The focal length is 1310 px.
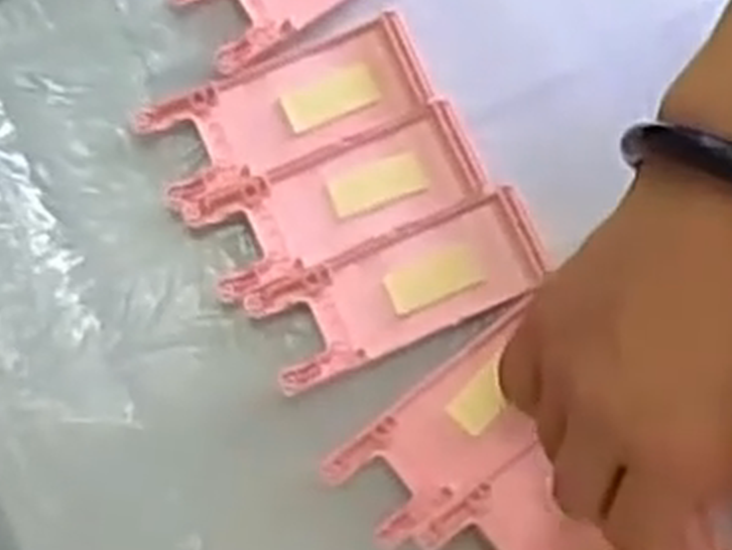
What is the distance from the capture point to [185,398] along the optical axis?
0.459 metres

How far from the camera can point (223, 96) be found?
1.559ft

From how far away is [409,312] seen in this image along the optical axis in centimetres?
46.7

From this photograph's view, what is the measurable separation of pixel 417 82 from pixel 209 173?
0.084 m

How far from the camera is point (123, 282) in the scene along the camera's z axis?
460 millimetres

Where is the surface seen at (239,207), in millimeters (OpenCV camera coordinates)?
(-46, -24, 470)

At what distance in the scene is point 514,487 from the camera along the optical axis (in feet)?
1.486

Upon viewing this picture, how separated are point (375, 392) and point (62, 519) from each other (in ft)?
0.386

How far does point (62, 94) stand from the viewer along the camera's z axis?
1.536 feet

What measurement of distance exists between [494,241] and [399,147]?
4.9cm

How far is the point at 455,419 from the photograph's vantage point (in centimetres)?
46.4

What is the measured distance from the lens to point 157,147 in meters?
0.470

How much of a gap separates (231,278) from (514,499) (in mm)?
125

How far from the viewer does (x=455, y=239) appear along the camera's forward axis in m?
0.473

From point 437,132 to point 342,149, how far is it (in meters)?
0.036

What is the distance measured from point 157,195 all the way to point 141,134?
0.023 m

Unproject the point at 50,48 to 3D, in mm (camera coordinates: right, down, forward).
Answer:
(-114, -82, 470)

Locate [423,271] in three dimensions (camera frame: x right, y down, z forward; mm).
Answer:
(21, -1, 470)
